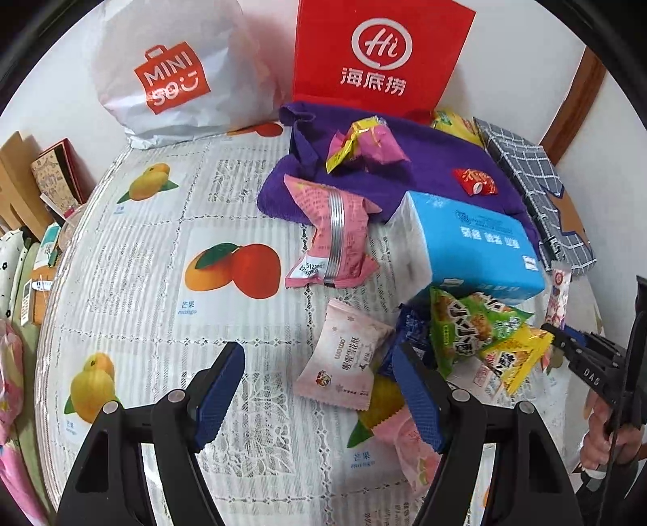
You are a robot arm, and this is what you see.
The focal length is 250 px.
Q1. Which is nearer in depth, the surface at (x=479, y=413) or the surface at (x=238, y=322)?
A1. the surface at (x=479, y=413)

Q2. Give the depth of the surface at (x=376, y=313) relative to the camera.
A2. around 196 mm

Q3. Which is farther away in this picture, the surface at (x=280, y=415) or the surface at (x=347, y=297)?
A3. the surface at (x=347, y=297)

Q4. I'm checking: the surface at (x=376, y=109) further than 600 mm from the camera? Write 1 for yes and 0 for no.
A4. 0

